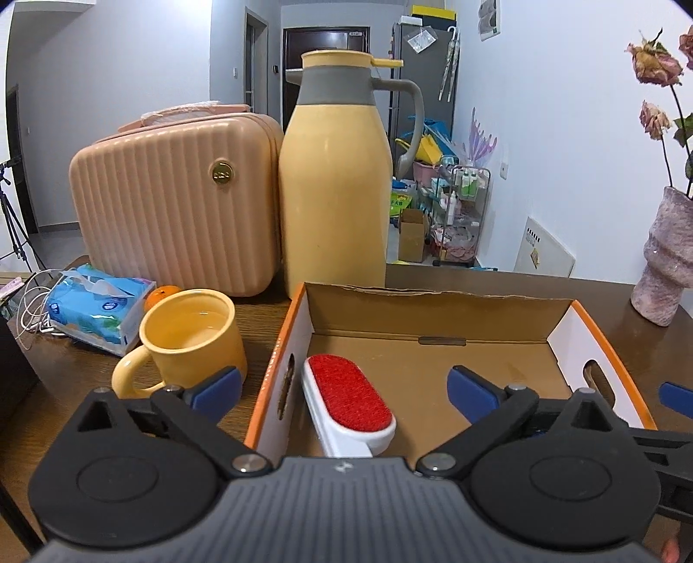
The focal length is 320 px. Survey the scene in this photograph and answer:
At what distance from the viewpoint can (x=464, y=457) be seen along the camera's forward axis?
0.061 m

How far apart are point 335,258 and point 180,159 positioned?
0.217 m

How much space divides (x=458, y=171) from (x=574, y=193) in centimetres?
88.8

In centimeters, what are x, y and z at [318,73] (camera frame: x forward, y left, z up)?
(28.9, 2.9, 22.9)

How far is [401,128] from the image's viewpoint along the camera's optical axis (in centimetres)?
250.2

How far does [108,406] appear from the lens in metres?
0.071

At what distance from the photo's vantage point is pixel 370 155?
33.2cm

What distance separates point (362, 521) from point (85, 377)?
1.310ft

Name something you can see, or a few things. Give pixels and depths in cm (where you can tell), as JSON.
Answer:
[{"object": "lint brush", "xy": [349, 396], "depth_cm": 23.0}, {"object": "brown table", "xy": [650, 329]}, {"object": "open cardboard box", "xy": [438, 321], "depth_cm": 35.3}, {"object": "pink case", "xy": [173, 204], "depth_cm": 33.8}, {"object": "yellow mug", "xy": [191, 338]}, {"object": "thermos", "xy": [334, 182], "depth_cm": 33.3}]

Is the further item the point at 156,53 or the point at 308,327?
the point at 156,53

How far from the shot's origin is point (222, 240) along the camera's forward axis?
0.365 meters

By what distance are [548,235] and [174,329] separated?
52.69 inches

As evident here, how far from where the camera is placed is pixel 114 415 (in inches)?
2.66

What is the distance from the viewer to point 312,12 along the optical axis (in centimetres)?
318.1

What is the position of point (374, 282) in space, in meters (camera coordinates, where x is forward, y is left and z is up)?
(0.420, -0.039, 0.009)

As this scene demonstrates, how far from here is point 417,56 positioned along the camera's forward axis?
2.198 m

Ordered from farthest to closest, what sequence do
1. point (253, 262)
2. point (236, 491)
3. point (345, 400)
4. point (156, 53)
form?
point (156, 53) → point (253, 262) → point (345, 400) → point (236, 491)

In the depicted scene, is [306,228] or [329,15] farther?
[329,15]
